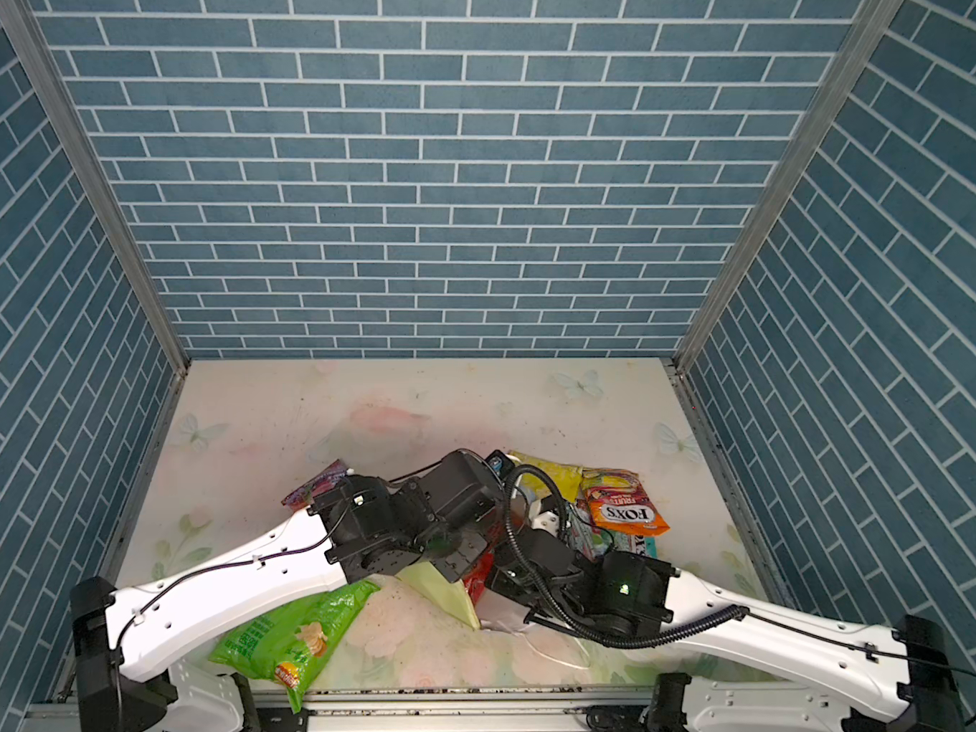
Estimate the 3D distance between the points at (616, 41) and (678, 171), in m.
0.265
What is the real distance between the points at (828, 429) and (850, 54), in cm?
55.7
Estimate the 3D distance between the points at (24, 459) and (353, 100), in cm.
73.6
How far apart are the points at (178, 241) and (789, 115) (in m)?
1.096
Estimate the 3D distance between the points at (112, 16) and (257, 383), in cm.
67.8
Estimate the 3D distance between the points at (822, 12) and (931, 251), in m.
0.383
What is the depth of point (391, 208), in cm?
97.4
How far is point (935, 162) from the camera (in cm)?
67.1
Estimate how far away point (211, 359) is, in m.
1.261
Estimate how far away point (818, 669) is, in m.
0.441
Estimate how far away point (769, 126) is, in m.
0.874
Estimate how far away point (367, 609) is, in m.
0.870
